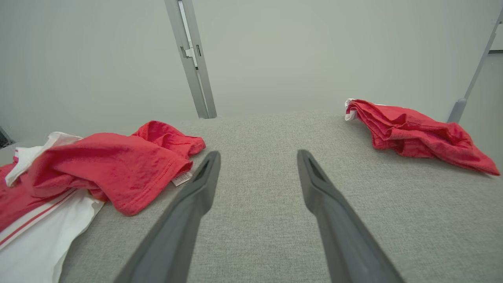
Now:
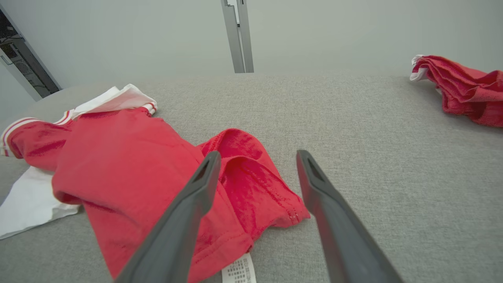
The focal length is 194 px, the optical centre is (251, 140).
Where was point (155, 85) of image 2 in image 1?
hidden
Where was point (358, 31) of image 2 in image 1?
[305, 76]
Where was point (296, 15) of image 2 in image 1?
[249, 65]
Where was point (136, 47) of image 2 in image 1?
[96, 96]
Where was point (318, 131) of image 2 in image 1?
[266, 177]
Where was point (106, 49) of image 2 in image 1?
[63, 100]
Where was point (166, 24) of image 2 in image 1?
[127, 75]
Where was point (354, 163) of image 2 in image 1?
[297, 207]
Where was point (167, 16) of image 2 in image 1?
[127, 67]
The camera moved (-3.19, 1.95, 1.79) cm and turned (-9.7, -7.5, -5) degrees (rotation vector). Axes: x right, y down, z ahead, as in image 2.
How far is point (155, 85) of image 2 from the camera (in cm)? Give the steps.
Same point in image 1: hidden, so can't triangulate
Depth by eye ≈ 42.4 cm
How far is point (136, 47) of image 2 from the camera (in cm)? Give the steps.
Same point in image 1: (96, 96)
Lens distortion: small
Without the rotation = (96, 96) rotated by (9.7, 7.5, 5) degrees = (132, 53)
Disparity in y = 53 − 47 = 6 px, too small to triangulate
Depth by eye ≈ 74.8 cm
